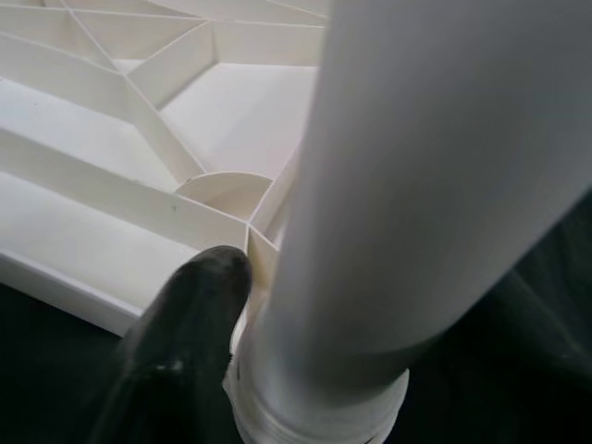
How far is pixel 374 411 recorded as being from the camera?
0.081 m

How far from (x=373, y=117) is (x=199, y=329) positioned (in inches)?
1.84

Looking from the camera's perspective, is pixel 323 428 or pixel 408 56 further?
pixel 323 428

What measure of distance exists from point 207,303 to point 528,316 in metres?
0.056

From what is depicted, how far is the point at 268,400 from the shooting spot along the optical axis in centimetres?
8.1

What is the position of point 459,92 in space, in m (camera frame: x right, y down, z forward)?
(0.025, -0.019, 0.057)

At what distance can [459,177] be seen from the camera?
0.209 ft

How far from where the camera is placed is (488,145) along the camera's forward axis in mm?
60

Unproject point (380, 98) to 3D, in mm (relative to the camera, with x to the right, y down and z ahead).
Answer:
(14, -20, 63)

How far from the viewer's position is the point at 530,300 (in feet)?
0.218

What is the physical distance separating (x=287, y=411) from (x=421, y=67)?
71mm

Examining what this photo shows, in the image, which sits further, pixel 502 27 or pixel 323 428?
pixel 323 428

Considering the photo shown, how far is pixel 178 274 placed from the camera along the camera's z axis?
0.242 ft

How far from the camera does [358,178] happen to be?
0.234 feet

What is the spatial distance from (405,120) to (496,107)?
1.3 cm

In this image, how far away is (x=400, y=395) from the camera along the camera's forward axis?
0.082 metres

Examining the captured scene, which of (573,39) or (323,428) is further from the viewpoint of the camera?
(323,428)

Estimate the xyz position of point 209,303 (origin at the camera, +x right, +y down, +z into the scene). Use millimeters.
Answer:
(-16, 15, 67)

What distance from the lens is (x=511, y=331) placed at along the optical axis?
6.2 cm
